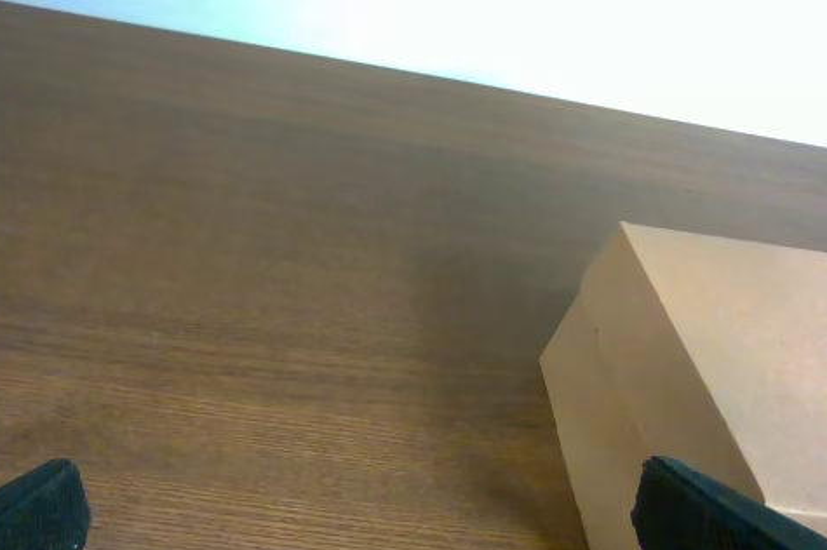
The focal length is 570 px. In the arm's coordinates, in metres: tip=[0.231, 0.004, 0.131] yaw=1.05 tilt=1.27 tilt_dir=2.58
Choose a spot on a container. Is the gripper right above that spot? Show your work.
Container: at (759, 382)
Going straight down, the gripper lands: below the image
Gap right in the image ≈ 0.144 m
Gap up in the image ≈ 0.072 m
Image right, in the arm's axes = (cos(yaw), sin(yaw)) = (cos(1.05), sin(1.05)) = (0.498, 0.867)
Image up, in the arm's axes = (-sin(yaw), cos(yaw)) = (-0.867, 0.498)
Move = gap right · image right + gap up · image up = 0.144 · (0.498, 0.867) + 0.072 · (-0.867, 0.498) = (0.009, 0.161) m
New position = tip + move = (0.231, 0.004) + (0.009, 0.161) = (0.240, 0.165) m
Distance to move = √(0.009² + 0.161²) = 0.161 m
Lined up (within 0.02 m)? 0.161 ≥ 0.02, so no
